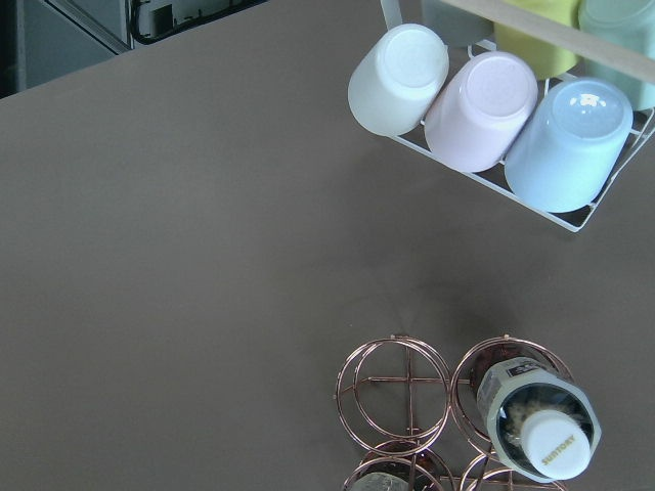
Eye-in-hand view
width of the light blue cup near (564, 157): 2.3 in
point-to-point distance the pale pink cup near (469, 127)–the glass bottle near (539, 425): 7.4 in
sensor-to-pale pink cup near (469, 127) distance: 12.3 in
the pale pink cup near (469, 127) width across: 2.2 in
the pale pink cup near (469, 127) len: 3.3 in
